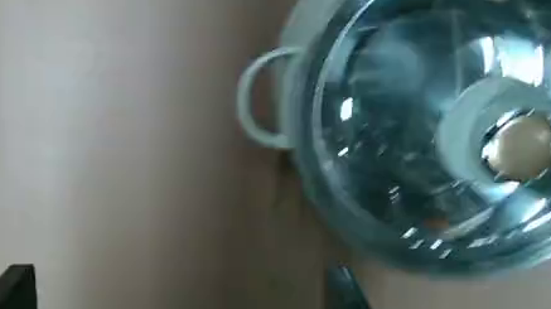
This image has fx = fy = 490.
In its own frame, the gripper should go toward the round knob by 17.0cm right and 2.1cm up.
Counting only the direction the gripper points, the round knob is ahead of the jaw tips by 10.4cm.
